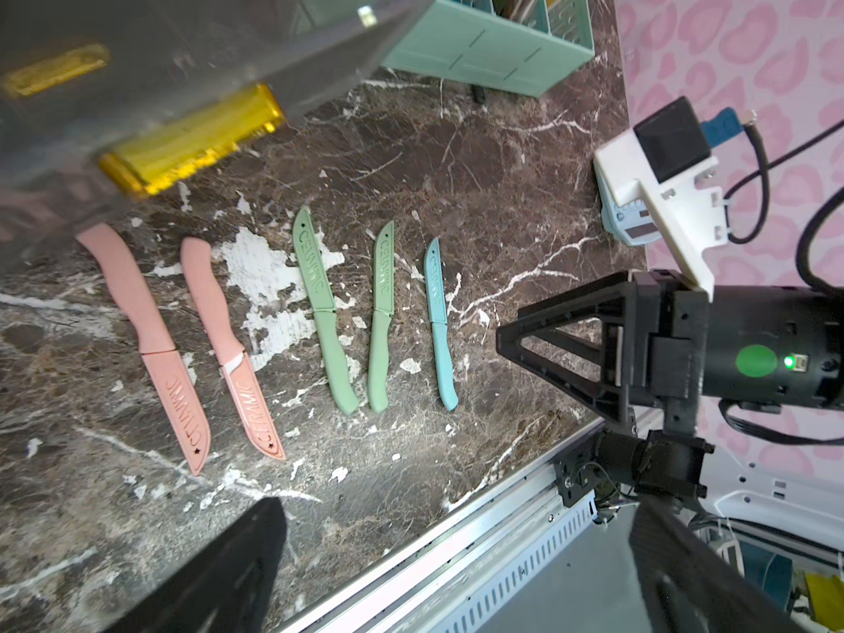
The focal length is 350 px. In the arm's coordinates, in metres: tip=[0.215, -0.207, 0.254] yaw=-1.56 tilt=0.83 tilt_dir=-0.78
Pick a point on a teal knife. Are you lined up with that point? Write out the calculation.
Teal knife: at (434, 273)
Where the gripper would land if lowered straight down: (272, 402)
Gap right in the image ≈ 0.148 m
Gap up in the image ≈ 0.113 m
Image right, in the arm's axes = (cos(yaw), sin(yaw)) = (cos(-1.56), sin(-1.56)) = (0.011, -1.000)
Image up, in the arm's axes = (-sin(yaw), cos(yaw)) = (1.000, 0.011)
Move = gap right · image right + gap up · image up = 0.148 · (0.011, -1.000) + 0.113 · (1.000, 0.011) = (0.115, -0.147) m
Goal = tip + move = (0.215, -0.207) + (0.115, -0.147) = (0.330, -0.354) m
Distance to move = √(0.115² + (-0.147)²) = 0.187 m
Lined up (within 0.02 m)? 0.187 ≥ 0.02, so no
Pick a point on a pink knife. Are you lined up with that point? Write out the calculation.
Pink knife: at (195, 251)
Where the gripper would land if lowered straight down: (272, 402)
Gap right in the image ≈ -0.054 m
Gap up in the image ≈ 0.106 m
Image right, in the arm's axes = (cos(yaw), sin(yaw)) = (cos(-1.56), sin(-1.56)) = (0.011, -1.000)
Image up, in the arm's axes = (-sin(yaw), cos(yaw)) = (1.000, 0.011)
Move = gap right · image right + gap up · image up = -0.054 · (0.011, -1.000) + 0.106 · (1.000, 0.011) = (0.105, 0.055) m
Goal = tip + move = (0.215, -0.207) + (0.105, 0.055) = (0.320, -0.152) m
Distance to move = √(0.105² + 0.055²) = 0.119 m
Lined up (within 0.02 m)? 0.119 ≥ 0.02, so no
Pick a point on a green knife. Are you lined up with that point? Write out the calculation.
Green knife: at (305, 242)
Where the gripper would land if lowered straight down: (272, 402)
Gap right in the image ≈ 0.019 m
Gap up in the image ≈ 0.124 m
Image right, in the arm's axes = (cos(yaw), sin(yaw)) = (cos(-1.56), sin(-1.56)) = (0.011, -1.000)
Image up, in the arm's axes = (-sin(yaw), cos(yaw)) = (1.000, 0.011)
Move = gap right · image right + gap up · image up = 0.019 · (0.011, -1.000) + 0.124 · (1.000, 0.011) = (0.124, -0.018) m
Goal = tip + move = (0.215, -0.207) + (0.124, -0.018) = (0.339, -0.225) m
Distance to move = √(0.124² + (-0.018)²) = 0.125 m
Lined up (within 0.02 m)? 0.125 ≥ 0.02, so no
